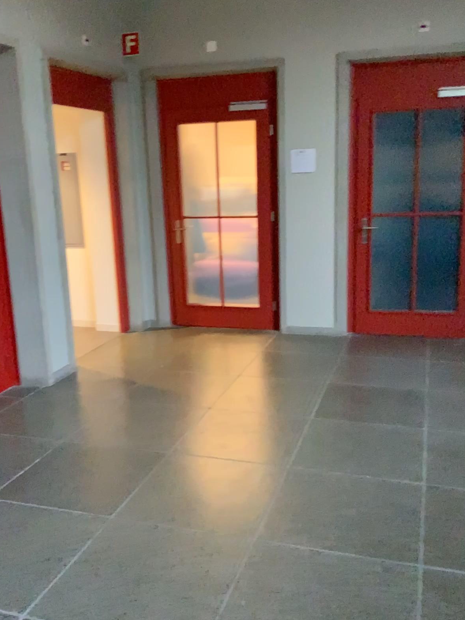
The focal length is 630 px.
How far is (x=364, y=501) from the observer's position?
9.75 feet

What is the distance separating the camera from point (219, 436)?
3.72 meters

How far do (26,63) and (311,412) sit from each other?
304cm

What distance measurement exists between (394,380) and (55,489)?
2519mm

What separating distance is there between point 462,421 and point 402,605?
1.76 meters

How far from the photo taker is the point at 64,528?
283 cm

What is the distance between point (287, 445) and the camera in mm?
3584

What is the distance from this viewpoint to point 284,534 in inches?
108

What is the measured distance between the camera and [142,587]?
241cm

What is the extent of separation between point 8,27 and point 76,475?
2.91 metres

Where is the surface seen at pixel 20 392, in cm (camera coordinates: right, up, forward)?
(-154, -60, 458)

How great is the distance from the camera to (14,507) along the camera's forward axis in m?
3.01

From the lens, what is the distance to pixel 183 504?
2997 millimetres

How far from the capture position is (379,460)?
3.37 m

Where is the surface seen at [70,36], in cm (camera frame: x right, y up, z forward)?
(-126, 213, 485)

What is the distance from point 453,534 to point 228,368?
2490mm

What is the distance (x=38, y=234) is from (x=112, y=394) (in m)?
1.27

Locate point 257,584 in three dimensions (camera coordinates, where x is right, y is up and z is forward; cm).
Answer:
(10, -105, 241)
